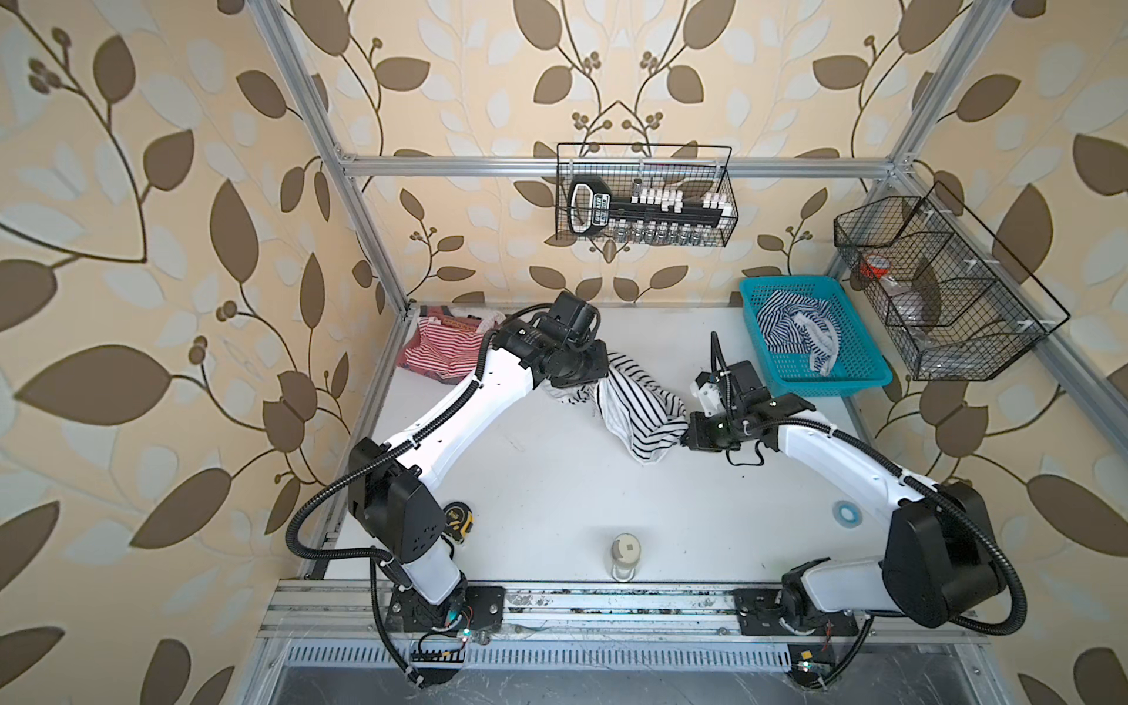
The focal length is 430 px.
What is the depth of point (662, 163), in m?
0.909
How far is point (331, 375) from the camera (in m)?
0.946
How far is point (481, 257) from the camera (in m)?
1.137
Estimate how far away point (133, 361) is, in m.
0.548
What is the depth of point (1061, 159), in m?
0.619
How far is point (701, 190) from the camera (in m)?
0.959
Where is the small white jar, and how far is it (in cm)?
(626, 549), 72.2 cm
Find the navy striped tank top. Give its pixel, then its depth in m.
(789, 323), 1.138 m
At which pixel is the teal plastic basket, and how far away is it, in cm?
(813, 339), 109.4 cm
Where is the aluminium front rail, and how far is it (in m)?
(546, 627), 0.741 m
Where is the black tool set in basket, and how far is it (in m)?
(640, 212), 0.851 m
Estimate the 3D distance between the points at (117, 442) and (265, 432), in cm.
23.7
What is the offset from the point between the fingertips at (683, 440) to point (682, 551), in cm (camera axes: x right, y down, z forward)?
-1.3, 20.1, -4.5
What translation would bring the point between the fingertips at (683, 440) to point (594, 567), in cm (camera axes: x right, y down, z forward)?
-18.0, 22.3, -6.0
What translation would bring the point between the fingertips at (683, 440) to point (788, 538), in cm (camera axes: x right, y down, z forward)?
23.0, 21.3, 3.9
